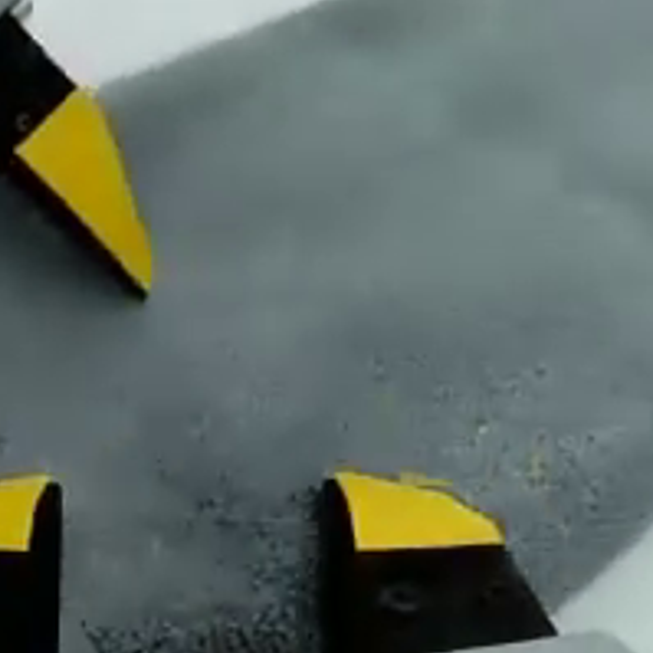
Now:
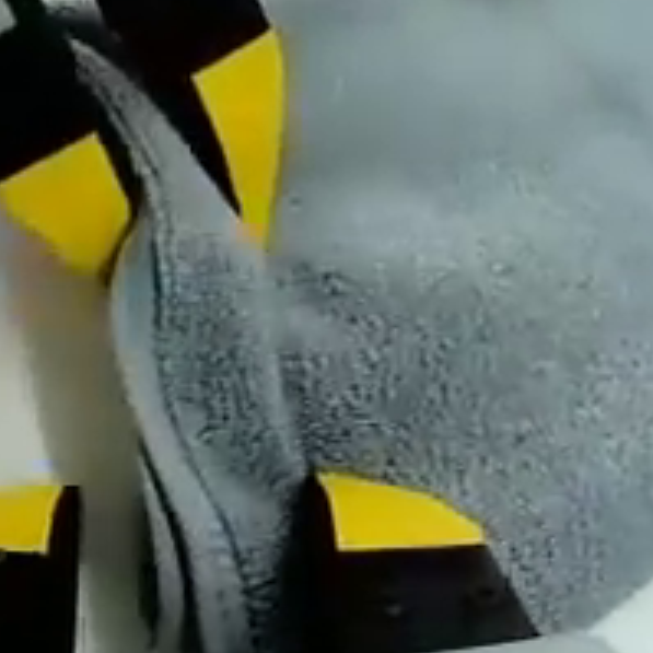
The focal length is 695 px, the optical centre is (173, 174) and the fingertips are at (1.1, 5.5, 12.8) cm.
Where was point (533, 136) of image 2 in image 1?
[430, 163]
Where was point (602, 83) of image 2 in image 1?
[504, 90]
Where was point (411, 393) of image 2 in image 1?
[302, 439]
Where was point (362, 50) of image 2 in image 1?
[247, 117]
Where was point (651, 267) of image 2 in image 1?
[566, 266]
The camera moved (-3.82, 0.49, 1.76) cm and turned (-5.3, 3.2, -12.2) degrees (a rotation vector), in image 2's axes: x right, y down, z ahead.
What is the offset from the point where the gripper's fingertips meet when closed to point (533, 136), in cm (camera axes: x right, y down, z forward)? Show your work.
Match in image 1: (430, 163)
Lens distortion: too large to triangulate
Depth by eye ≈ 17.6 cm
Right of the camera ≈ 10.1 cm
Down from the camera ≈ -1.1 cm
From the fingertips = (right, down, depth) − fingertips = (10.1, -1.1, 17.6) − (1.1, 5.5, 12.8) = (9.0, -6.6, 4.8) cm
Between the fingers? no
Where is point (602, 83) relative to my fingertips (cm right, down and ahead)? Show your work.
Match in image 1: (504, 90)
Lens distortion: too large to triangulate
Depth by eye ≈ 19.1 cm
Right of the camera ≈ 13.7 cm
Down from the camera ≈ -2.9 cm
From the fingertips = (right, down, depth) − fingertips = (13.7, -2.9, 19.1) − (1.1, 5.5, 12.8) = (12.6, -8.4, 6.3) cm
Between the fingers? no
